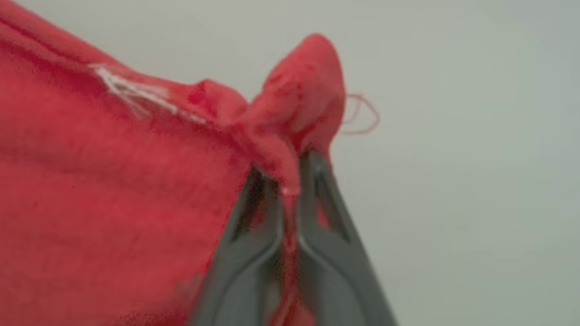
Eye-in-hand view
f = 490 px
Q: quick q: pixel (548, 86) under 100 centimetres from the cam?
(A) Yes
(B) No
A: (A) Yes
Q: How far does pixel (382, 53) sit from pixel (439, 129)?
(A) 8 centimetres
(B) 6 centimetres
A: (A) 8 centimetres
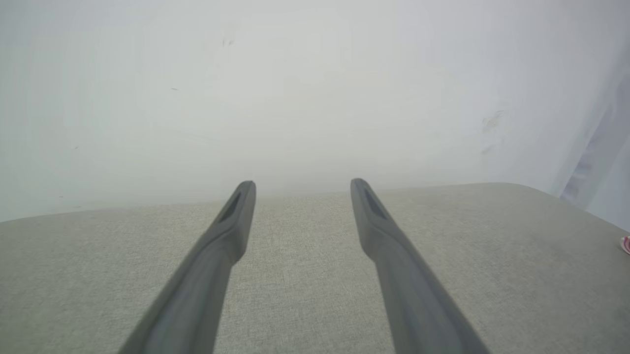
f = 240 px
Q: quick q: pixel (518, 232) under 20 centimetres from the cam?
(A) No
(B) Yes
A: (A) No
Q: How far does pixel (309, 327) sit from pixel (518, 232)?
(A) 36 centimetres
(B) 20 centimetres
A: (A) 36 centimetres
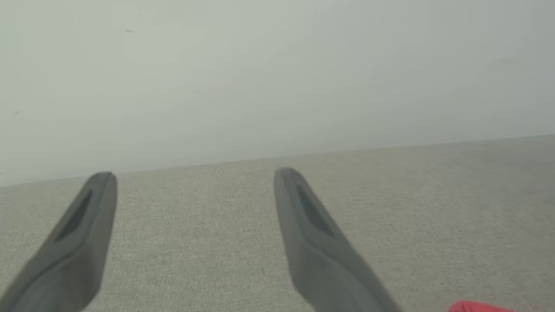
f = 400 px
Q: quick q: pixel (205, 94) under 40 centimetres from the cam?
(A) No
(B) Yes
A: (A) No
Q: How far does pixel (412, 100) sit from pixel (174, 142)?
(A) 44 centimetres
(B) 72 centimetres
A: (A) 44 centimetres
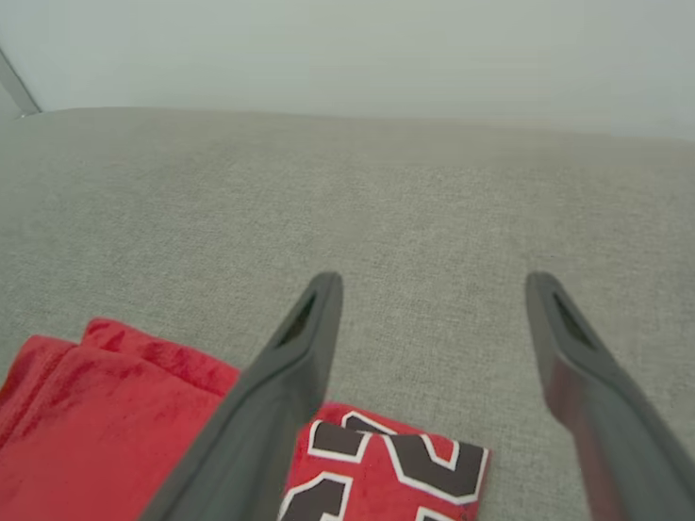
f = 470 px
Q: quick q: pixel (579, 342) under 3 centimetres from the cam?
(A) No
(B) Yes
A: (A) No
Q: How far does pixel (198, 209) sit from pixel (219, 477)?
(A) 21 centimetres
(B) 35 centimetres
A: (B) 35 centimetres
